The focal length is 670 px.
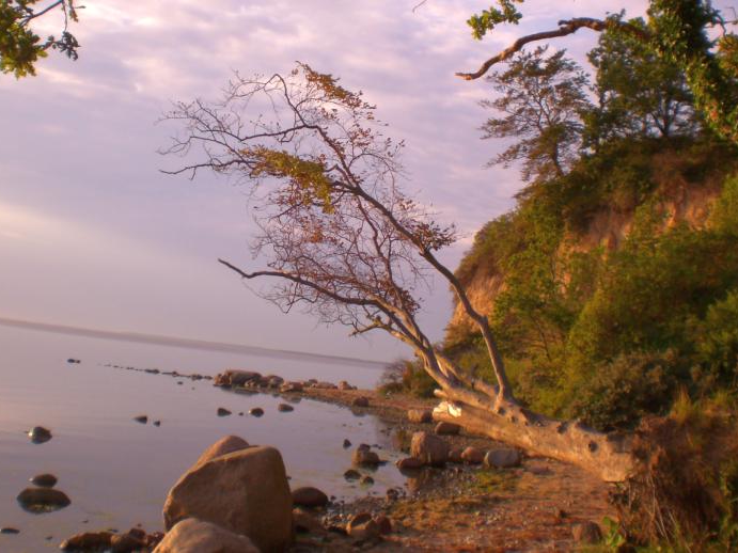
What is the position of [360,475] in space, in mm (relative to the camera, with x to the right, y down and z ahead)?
(-130, 3264, 10959)

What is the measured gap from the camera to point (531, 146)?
26611mm

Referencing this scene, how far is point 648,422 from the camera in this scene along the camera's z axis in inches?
224

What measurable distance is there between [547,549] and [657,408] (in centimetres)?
687

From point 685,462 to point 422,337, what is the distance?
9.23 meters

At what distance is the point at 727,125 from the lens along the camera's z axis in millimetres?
5915

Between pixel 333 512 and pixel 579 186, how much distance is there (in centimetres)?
2067

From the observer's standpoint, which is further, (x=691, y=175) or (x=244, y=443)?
(x=691, y=175)

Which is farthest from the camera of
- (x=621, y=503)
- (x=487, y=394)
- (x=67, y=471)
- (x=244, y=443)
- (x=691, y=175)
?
(x=691, y=175)

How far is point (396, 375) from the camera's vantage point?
27.3 metres

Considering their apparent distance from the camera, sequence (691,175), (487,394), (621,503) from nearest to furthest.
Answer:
(621,503) < (487,394) < (691,175)

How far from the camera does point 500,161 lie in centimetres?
2750

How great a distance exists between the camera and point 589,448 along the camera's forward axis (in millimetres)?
9084

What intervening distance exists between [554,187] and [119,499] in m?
21.5

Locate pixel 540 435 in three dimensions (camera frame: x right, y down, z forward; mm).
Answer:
(2876, 2651, 10962)

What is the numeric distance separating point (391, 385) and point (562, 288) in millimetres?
8041

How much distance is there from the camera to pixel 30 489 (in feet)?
28.0

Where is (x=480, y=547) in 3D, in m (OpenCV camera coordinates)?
(1.09, 2.65, 6.45)

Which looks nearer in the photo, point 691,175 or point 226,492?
point 226,492

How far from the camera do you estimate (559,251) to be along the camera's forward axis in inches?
1014

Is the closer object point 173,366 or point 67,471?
point 67,471

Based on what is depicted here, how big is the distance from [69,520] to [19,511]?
2.15 ft

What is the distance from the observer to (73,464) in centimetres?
1068
